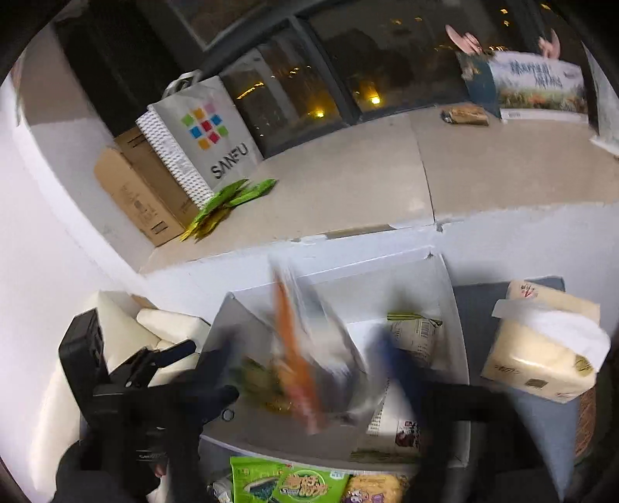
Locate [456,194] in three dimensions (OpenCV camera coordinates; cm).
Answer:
(18.4, -8.9, 23.6)

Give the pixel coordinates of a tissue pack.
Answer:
(542, 356)

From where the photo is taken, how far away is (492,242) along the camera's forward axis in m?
0.214

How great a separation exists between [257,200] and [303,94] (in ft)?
1.420

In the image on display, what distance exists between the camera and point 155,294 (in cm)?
81.1

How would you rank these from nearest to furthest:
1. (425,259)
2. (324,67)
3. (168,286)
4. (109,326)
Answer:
1. (425,259)
2. (324,67)
3. (168,286)
4. (109,326)

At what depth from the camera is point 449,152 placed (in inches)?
11.93

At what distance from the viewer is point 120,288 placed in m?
1.050

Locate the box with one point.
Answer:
[445,294]

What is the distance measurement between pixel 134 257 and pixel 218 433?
0.737m

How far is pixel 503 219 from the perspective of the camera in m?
0.189

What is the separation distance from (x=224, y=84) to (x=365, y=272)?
843 mm

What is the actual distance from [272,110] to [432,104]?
529 millimetres

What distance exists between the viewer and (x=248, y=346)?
1.131 ft

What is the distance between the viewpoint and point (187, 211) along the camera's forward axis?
67.2 centimetres

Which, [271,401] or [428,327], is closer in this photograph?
[428,327]

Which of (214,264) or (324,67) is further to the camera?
(324,67)

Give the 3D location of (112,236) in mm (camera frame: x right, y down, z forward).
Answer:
(-678, -108, 630)

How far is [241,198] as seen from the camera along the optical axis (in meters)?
0.544
